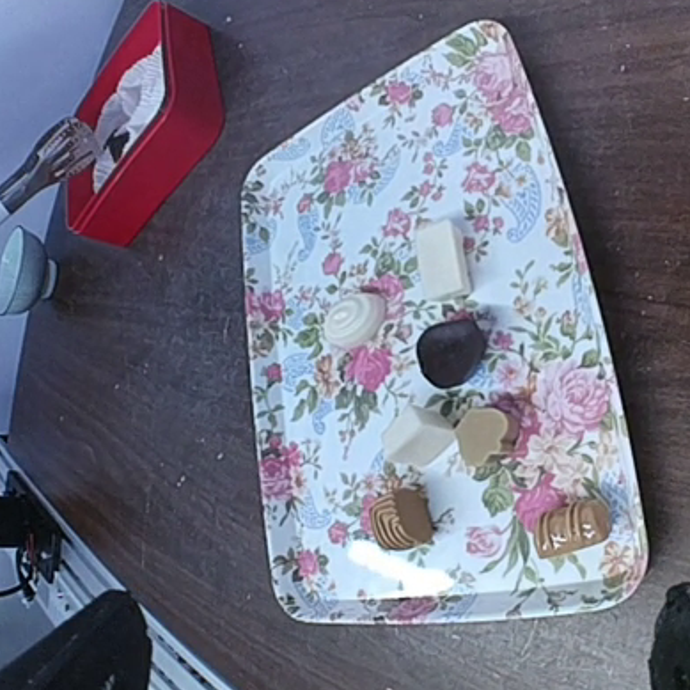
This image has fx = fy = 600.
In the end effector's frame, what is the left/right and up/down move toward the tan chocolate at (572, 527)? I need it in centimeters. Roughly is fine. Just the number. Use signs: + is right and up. (+7, -8)
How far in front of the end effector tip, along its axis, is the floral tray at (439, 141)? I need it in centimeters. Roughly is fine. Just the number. 27
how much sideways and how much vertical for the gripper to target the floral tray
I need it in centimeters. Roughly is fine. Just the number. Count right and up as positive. (+2, +4)
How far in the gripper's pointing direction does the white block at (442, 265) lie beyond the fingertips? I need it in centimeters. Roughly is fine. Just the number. 21
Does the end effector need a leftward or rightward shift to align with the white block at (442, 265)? right
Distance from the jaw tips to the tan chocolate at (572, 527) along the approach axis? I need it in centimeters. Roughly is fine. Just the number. 10
